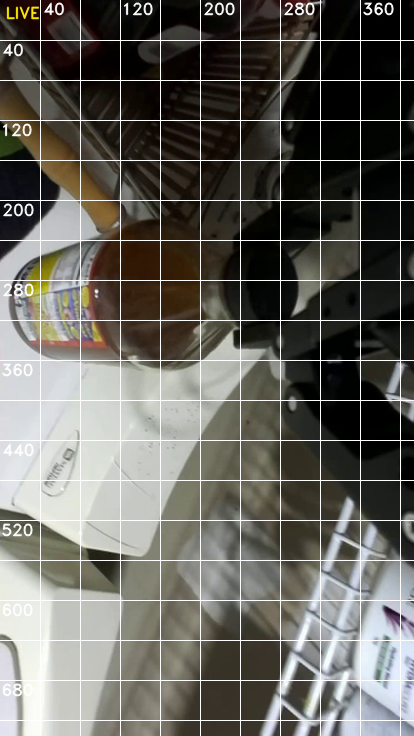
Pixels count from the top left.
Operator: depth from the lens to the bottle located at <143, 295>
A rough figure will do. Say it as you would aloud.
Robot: nineteen centimetres
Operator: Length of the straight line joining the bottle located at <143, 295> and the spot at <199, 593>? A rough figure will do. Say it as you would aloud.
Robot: sixty-two centimetres
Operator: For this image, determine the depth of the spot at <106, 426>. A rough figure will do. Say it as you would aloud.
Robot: forty-two centimetres
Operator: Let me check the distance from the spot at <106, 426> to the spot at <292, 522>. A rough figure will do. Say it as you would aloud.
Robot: thirty-six centimetres
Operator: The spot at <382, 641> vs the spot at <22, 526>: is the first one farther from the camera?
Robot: no
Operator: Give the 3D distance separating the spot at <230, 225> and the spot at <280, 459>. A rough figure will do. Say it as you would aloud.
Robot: thirty-nine centimetres
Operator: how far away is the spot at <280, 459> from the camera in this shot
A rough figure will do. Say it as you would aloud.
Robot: sixty-nine centimetres
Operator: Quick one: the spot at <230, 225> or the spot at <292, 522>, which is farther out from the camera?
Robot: the spot at <292, 522>
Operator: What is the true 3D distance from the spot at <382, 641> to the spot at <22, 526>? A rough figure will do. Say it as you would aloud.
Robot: thirty-six centimetres
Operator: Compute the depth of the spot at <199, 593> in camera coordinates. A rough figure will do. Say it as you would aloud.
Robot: sixty-six centimetres
